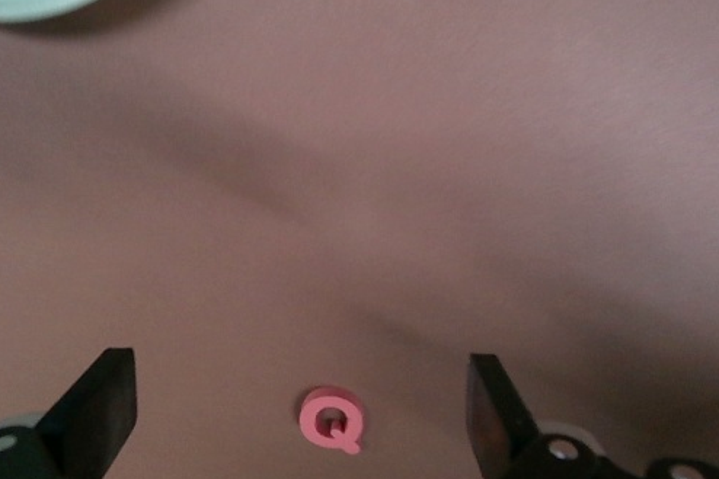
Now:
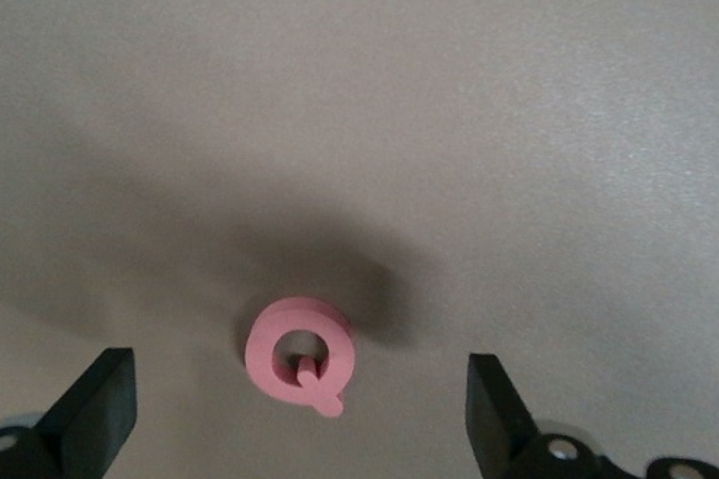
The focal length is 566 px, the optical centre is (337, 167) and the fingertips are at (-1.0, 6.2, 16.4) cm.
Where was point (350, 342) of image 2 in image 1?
[359, 412]
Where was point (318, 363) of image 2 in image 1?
[343, 423]
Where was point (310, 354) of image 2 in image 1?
[338, 418]
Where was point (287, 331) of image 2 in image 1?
[321, 408]
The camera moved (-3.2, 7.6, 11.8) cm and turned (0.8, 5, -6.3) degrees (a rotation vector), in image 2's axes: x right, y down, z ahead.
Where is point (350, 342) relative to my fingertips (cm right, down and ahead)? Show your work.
In image 1: (359, 412)
Lens distortion: small
Without the rotation = (359, 412) rotated by (-0.8, -5, 6.3) degrees = (282, 420)
Disparity in y = 420 − 342 = 78 px
Pixels from centre = 420 − 167 = 253 px
Depth = (focal length × move down − pixels from centre × move ahead) / disparity = (566 × 7.6 − 253 × 11.8) / 78 = (4301.6 − 2985.4) / 78 = 1316.2 / 78 = 16.9 cm
Right of the camera = (x − centre x) × depth / focal length = (350 − 337) × 16.9 / 566 = 0.4 cm
Down from the camera = (y − centre y) × depth / focal length = (342 − 167) × 16.9 / 566 = 5.2 cm
Offset = (right, down, depth) − fingertips = (0.4, 5.2, 16.9) − (-1.0, 6.2, 16.4) = (1.4, -1.0, 0.5) cm
Between the fingers? yes
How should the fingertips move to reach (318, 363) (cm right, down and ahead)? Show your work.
In image 1: (343, 423)
Lens distortion: small
Without the rotation = (343, 423) rotated by (-0.8, -5, 6.3) degrees = (265, 430)
Disparity in y = 430 − 363 = 67 px
Pixels from centre = 430 − 167 = 263 px
Depth = (focal length × move down − pixels from centre × move ahead) / disparity = (566 × 7.6 − 263 × 11.8) / 67 = (4301.6 − 3103.4) / 67 = 1198.2 / 67 = 17.9 cm
Right of the camera = (x − centre x) × depth / focal length = (318 − 337) × 17.9 / 566 = -0.6 cm
Down from the camera = (y − centre y) × depth / focal length = (363 − 167) × 17.9 / 566 = 6.2 cm
Offset = (right, down, depth) − fingertips = (-0.6, 6.2, 17.9) − (-1.0, 6.2, 16.4) = (0.4, 0.0, 1.5) cm
Between the fingers? maybe
